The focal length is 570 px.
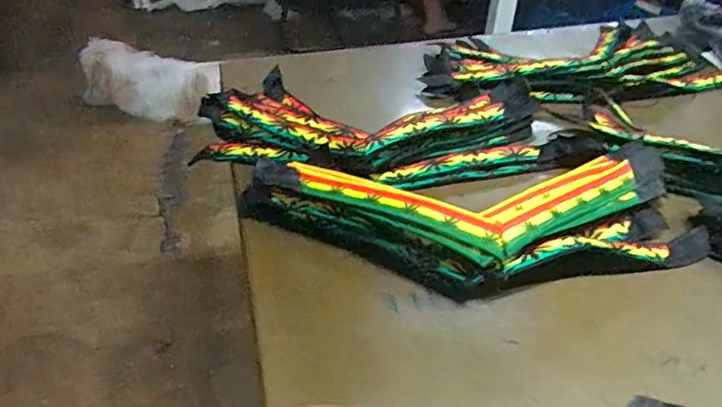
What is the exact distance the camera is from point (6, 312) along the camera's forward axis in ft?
4.56

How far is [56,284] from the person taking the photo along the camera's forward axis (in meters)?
1.43

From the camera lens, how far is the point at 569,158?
0.56 meters

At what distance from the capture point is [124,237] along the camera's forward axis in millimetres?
1503

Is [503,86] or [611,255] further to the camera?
[503,86]

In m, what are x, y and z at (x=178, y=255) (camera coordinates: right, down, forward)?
(-0.474, 0.134, 1.483)

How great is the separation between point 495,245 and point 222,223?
124.3 centimetres

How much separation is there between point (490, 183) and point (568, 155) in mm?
86

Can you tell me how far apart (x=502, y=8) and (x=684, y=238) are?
1204 mm

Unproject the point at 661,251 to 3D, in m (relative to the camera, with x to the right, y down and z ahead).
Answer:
(0.250, 0.040, 0.477)

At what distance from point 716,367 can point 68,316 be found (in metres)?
1.40

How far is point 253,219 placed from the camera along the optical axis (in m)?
0.50

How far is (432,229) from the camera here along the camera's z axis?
43.3 centimetres

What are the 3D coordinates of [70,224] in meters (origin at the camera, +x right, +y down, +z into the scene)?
(-0.817, 0.060, 1.603)

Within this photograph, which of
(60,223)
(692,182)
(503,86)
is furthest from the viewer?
(60,223)

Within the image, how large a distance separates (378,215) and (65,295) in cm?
123.9

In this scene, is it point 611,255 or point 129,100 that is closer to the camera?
point 611,255

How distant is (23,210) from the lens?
1633 mm

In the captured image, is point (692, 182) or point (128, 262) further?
point (128, 262)

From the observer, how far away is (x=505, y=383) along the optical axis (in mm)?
393

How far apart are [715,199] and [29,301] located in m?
1.46

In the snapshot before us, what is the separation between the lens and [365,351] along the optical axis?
41.7 centimetres

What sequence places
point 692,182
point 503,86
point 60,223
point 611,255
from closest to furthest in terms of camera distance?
point 611,255
point 692,182
point 503,86
point 60,223
